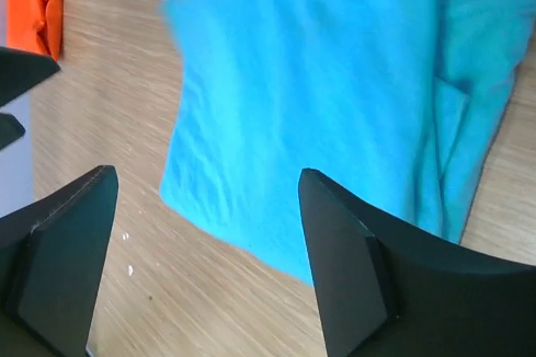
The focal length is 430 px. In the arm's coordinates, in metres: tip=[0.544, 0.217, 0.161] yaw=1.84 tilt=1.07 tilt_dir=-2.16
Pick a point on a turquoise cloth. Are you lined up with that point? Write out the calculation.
Turquoise cloth: pixel (358, 64)
Going straight down, the gripper lands at: (372, 140)
Error right in the image: about -0.011 m
Error up in the image: about 0.039 m
Image right, in the arm's axes = (cos(yaw), sin(yaw)) = (cos(1.84), sin(1.84)) = (-0.266, 0.964)
Image up, in the arm's axes = (-sin(yaw), cos(yaw)) = (-0.964, -0.266)
Move = error right * image right + error up * image up = -0.011 * (-0.266, 0.964) + 0.039 * (-0.964, -0.266) = (-0.035, -0.021) m
Target = tip + move = (0.544, 0.217) + (-0.035, -0.021) = (0.509, 0.196) m
Length of the move = sqrt((-0.035)^2 + (-0.021)^2) = 0.041 m
Lined up (within 0.02 m)? 0.041 >= 0.02, so no
